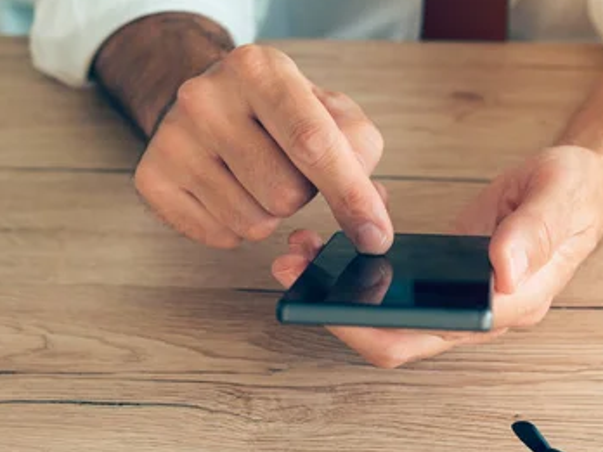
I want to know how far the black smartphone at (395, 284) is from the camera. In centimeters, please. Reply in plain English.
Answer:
46.6 cm, roughly.
